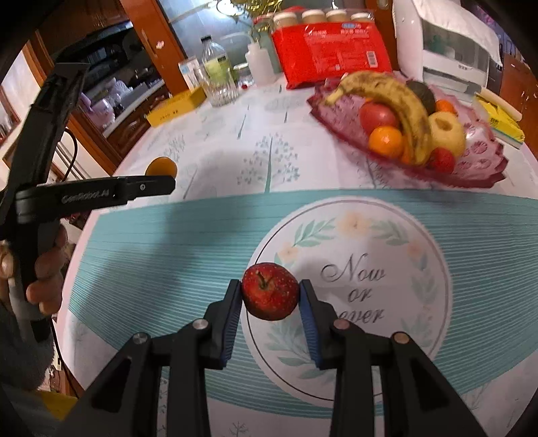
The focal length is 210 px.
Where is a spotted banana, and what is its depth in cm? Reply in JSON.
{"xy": [397, 101], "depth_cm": 15.6}
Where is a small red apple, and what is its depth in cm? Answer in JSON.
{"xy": [270, 291], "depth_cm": 10.5}
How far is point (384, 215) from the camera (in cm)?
19.0
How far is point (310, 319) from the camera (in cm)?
8.4
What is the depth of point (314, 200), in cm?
22.1
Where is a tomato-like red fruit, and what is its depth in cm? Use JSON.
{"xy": [377, 116], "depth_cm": 19.3}
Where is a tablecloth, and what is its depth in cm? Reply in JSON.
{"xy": [208, 161], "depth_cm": 31.3}
